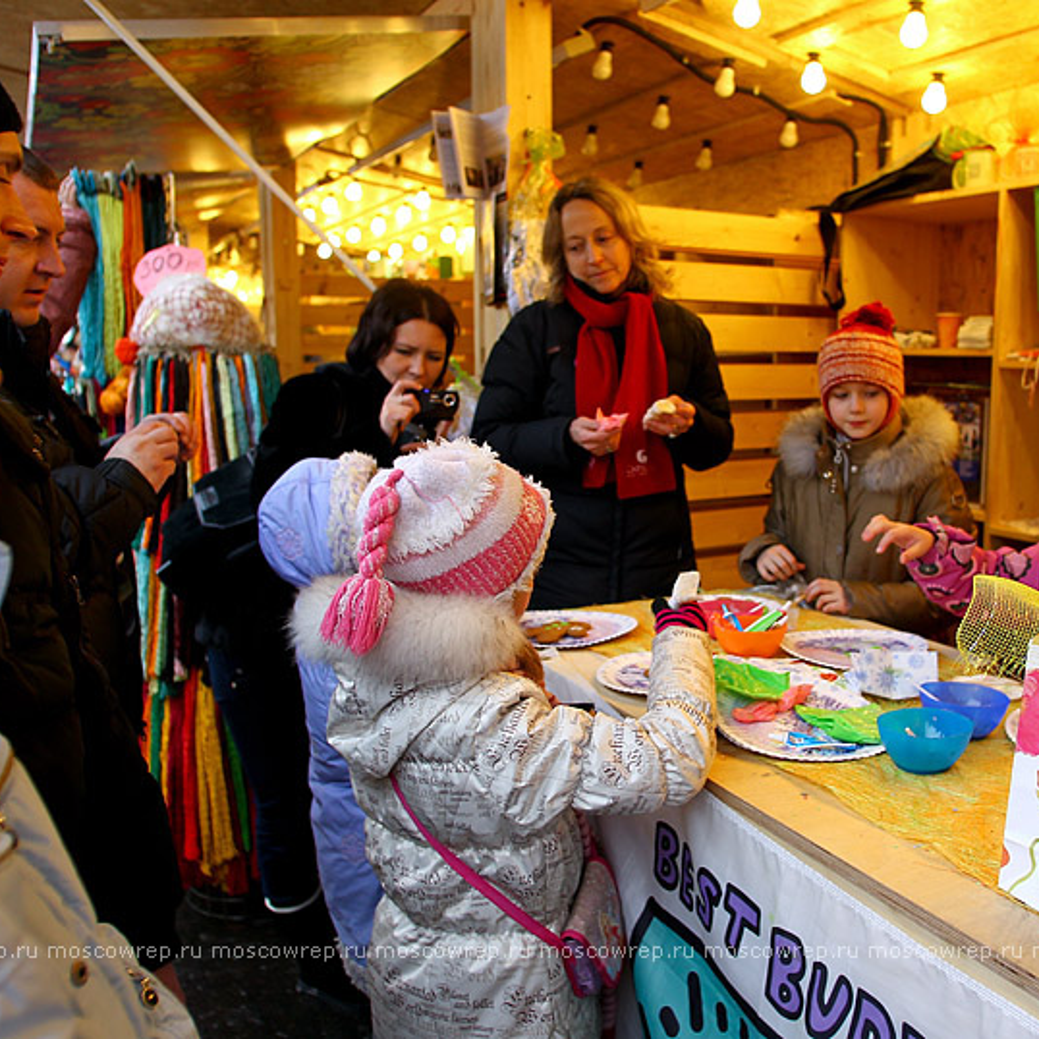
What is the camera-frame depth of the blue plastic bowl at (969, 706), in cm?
143.6
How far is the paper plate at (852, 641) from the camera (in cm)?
186.4
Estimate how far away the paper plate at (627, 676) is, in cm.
166.7
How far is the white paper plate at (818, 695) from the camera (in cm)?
145.3
